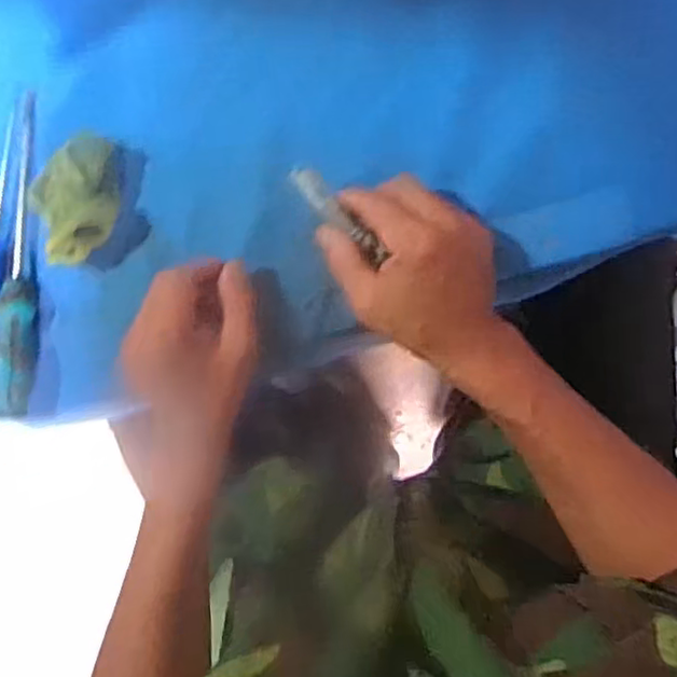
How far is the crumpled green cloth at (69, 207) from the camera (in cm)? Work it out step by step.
Opposite edges: (78, 134), (78, 265)
True size ≈ 9.6 cm
Size in the image = 265 - 134 = 131 px
Focal length ≈ 710 px
Depth = focal length · true size / size in the image = 710 · 9.6 / 131 = 52.0 cm
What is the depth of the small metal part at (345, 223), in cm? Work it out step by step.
Opposite edges: (292, 169), (381, 265)
True size ≈ 8.8 cm
Size in the image = √((381 - 292)² + (265 - 169)²) = 131 px
Depth = focal length · true size / size in the image = 710 · 8.8 / 131 = 47.7 cm
